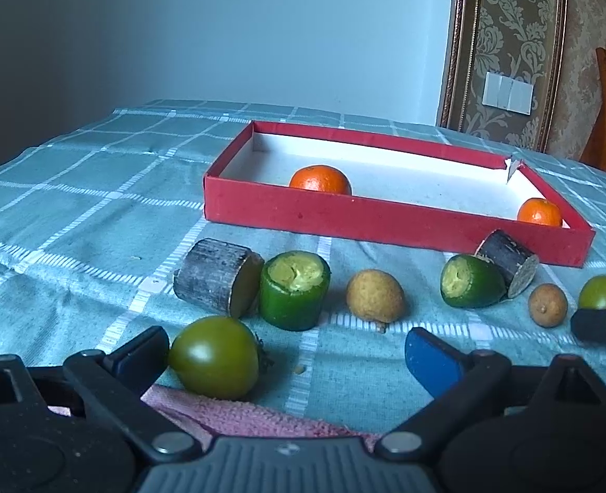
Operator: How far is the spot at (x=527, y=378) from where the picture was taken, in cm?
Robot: 8.7 centimetres.
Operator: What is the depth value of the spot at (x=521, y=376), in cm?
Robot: 8.8 centimetres.
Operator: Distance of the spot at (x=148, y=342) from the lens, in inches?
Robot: 4.8 inches.
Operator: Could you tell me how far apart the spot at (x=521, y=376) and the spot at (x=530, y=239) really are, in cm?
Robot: 20.7 centimetres.
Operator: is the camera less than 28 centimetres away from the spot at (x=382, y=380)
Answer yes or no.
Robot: Yes.
